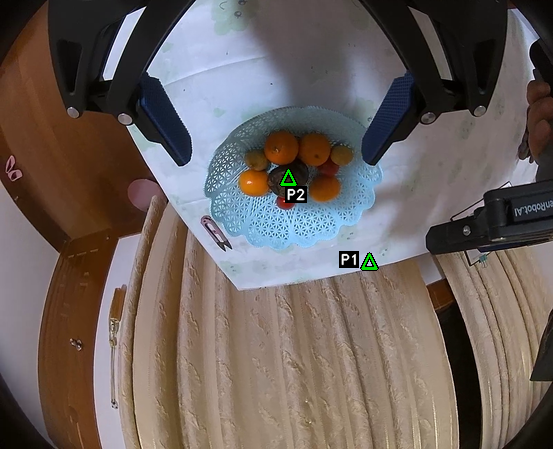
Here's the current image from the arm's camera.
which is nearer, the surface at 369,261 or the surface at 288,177 The surface at 288,177
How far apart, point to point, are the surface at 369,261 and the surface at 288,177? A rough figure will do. 15 in
